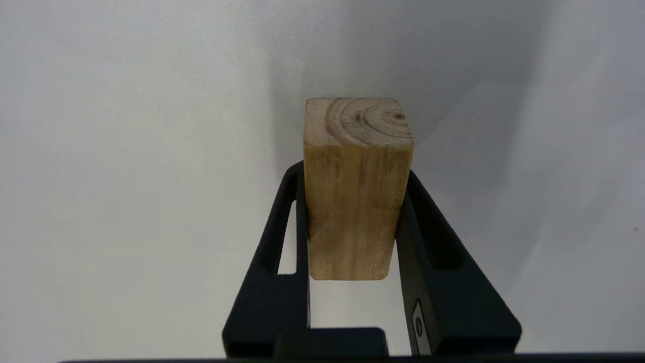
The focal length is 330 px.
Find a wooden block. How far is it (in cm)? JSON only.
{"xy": [359, 142], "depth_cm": 8.6}
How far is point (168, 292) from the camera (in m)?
0.191
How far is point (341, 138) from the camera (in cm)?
8.8
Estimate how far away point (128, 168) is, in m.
0.144
